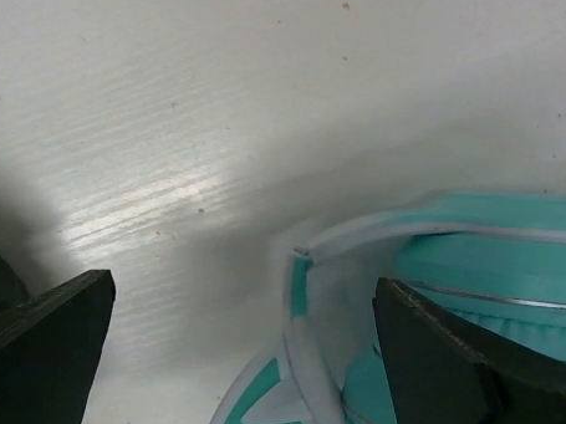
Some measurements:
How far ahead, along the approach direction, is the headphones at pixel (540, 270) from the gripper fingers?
Roughly 6 mm.
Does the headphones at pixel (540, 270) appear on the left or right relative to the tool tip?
It's right for the headphones at pixel (540, 270).
